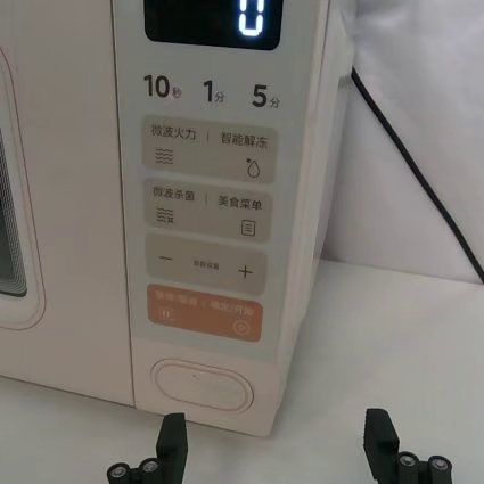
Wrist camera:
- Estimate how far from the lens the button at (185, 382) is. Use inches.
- About 9.3 inches from the camera.
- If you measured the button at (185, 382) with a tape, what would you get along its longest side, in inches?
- Looks like 2.2 inches.
